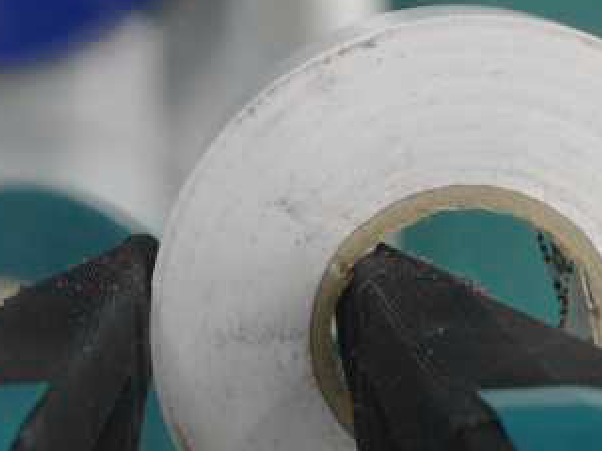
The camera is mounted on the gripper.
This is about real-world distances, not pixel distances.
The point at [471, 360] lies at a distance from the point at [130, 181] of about 14.6 cm.
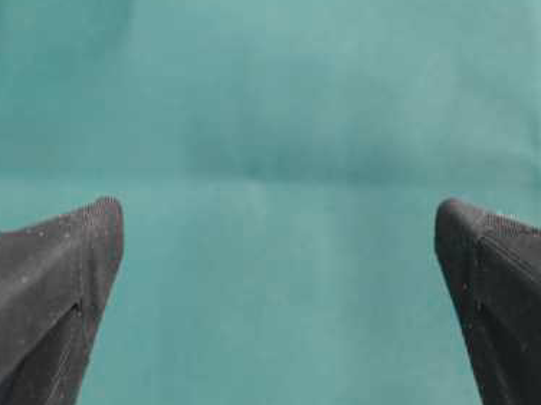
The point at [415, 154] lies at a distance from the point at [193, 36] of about 8.1 cm.
